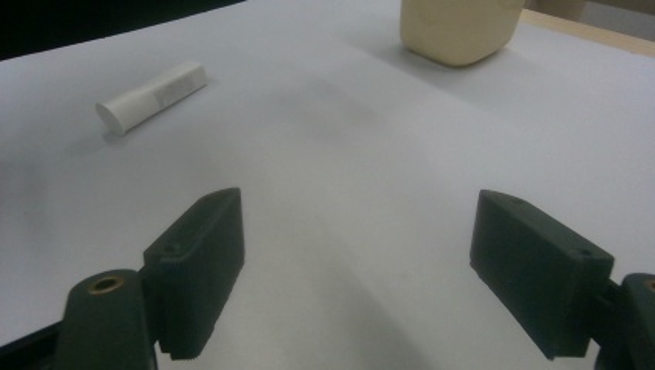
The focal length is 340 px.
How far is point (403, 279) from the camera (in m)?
0.16
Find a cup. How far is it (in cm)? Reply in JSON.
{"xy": [459, 28], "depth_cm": 26.4}
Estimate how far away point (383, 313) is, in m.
0.15
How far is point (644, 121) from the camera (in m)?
0.23
